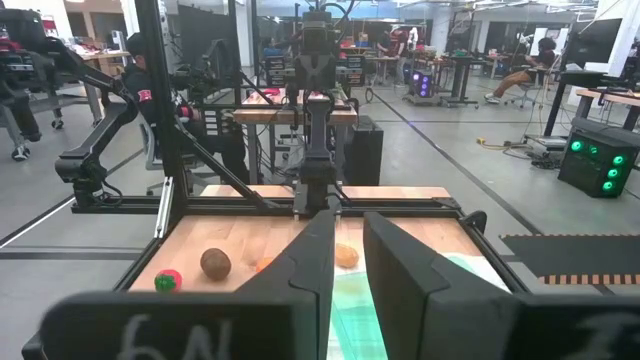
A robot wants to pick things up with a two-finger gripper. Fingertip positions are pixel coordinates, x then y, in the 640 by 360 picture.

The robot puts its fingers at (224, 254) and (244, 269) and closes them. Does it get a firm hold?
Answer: No

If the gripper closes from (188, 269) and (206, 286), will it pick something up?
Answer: No

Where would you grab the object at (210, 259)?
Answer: [[195, 268], [237, 268]]

